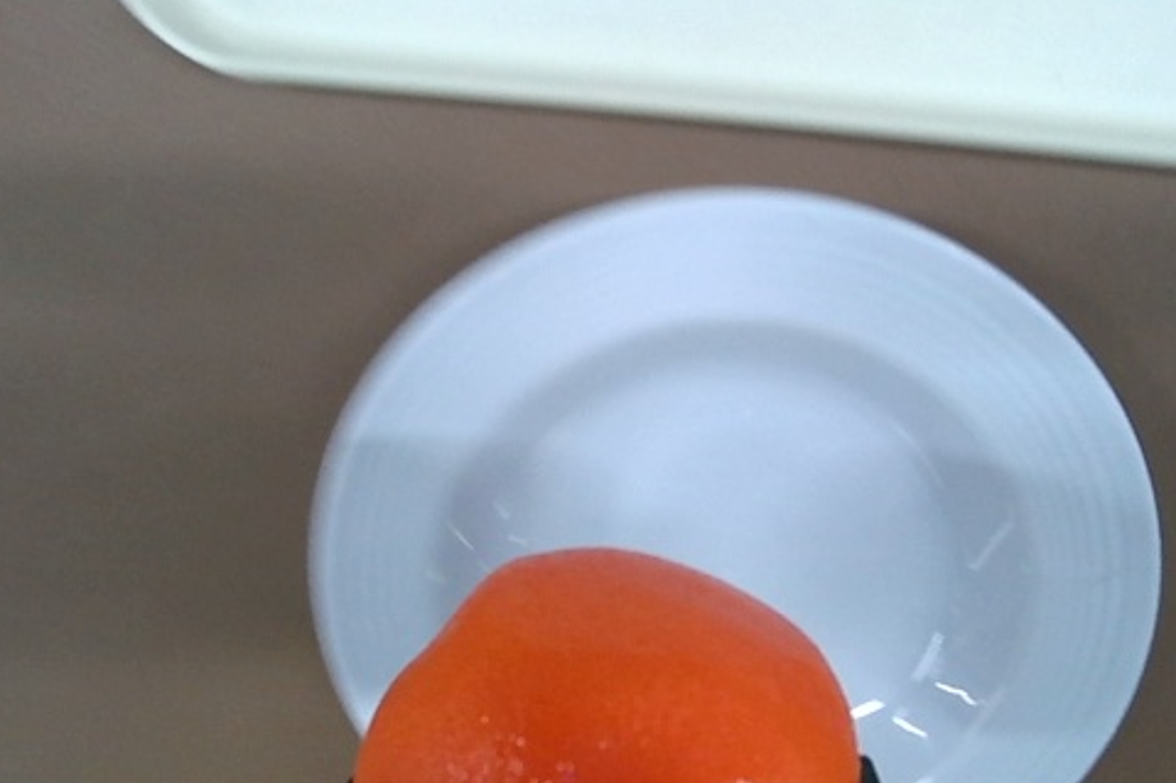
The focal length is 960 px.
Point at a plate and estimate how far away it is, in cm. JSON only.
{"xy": [784, 393], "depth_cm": 24.6}
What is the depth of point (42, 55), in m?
0.236
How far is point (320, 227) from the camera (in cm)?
24.9
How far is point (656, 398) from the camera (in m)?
0.248
